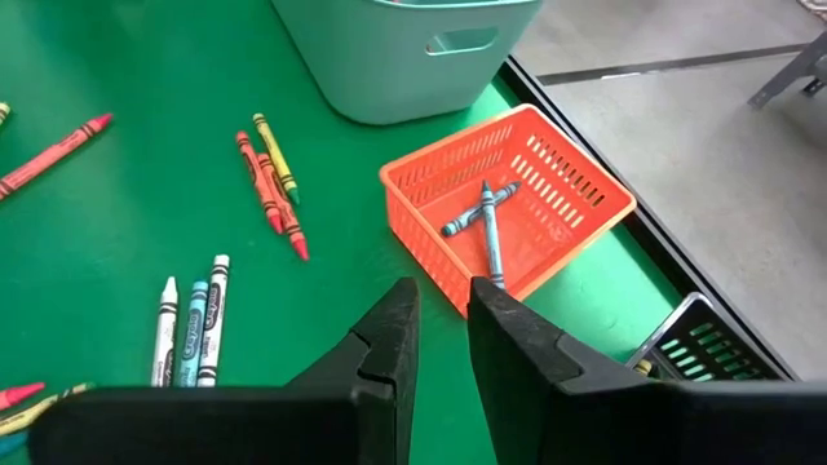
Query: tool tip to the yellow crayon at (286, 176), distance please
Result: around 8.7 inches
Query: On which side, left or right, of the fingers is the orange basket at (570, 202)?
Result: right
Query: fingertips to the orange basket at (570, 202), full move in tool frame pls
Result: right by 4.5 inches; down by 1.6 inches; forward by 8.7 inches
